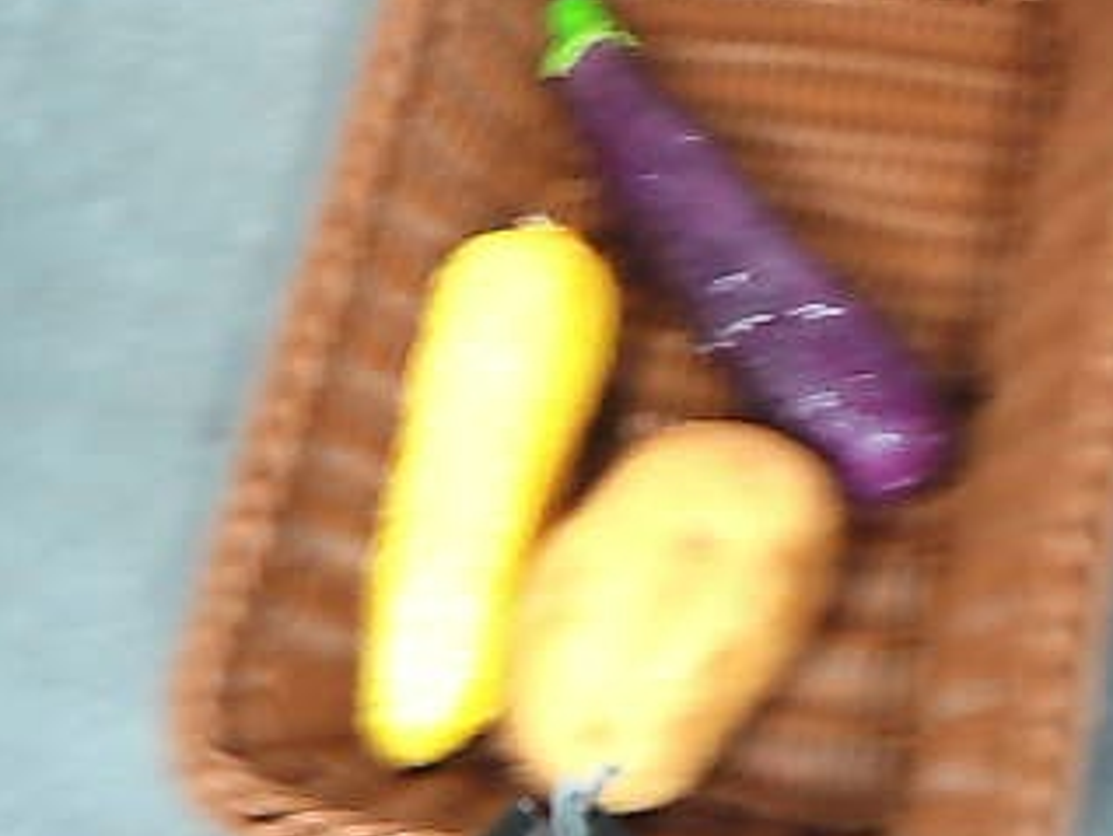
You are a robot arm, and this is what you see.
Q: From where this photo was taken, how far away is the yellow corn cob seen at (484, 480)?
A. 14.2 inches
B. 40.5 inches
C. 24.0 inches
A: A
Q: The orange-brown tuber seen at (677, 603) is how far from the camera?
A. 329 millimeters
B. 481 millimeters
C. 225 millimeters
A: A
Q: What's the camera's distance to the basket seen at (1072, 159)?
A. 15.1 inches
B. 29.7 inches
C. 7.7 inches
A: A
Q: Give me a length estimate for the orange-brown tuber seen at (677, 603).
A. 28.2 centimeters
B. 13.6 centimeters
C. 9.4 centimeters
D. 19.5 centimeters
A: C
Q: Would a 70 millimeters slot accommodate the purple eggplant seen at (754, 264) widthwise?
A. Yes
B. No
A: A
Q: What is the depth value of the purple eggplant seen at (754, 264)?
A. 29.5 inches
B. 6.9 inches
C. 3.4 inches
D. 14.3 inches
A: D
